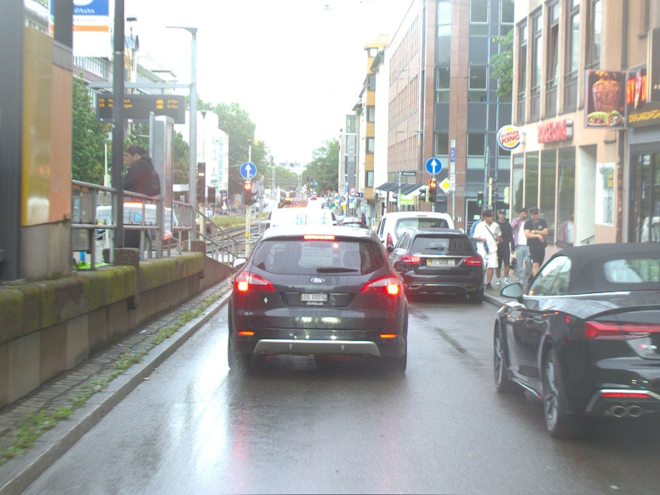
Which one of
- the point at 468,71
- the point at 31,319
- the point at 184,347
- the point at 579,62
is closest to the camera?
the point at 31,319

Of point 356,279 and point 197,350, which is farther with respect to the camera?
point 197,350

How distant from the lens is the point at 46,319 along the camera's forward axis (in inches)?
420

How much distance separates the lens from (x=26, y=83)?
10.8 metres

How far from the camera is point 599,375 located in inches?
366

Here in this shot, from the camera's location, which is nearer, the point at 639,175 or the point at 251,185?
the point at 639,175

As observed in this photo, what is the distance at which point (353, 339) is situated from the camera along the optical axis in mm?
13110

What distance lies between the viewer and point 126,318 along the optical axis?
15.8 meters

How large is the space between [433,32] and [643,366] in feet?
220

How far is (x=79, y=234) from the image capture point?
13.1 m

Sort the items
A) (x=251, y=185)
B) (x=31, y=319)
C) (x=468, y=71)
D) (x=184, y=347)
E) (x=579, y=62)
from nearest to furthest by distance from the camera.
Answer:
1. (x=31, y=319)
2. (x=184, y=347)
3. (x=579, y=62)
4. (x=251, y=185)
5. (x=468, y=71)

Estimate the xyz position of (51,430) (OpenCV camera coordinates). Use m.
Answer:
(-1.85, 1.21, 9.40)

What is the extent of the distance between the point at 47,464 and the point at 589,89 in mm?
22618

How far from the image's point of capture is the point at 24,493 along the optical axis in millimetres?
7520

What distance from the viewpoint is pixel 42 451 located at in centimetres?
869

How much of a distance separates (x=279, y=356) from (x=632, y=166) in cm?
1291

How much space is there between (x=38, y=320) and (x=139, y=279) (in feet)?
18.1

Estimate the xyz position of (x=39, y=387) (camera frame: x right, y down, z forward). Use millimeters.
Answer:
(-2269, 1084, 11057)

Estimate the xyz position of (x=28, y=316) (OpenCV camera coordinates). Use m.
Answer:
(-2.15, 0.49, 10.10)

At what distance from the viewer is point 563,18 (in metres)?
33.9

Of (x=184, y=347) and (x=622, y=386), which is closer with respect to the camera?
(x=622, y=386)

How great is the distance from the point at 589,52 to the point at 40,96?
19.7 metres

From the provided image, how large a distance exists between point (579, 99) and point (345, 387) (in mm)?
19559
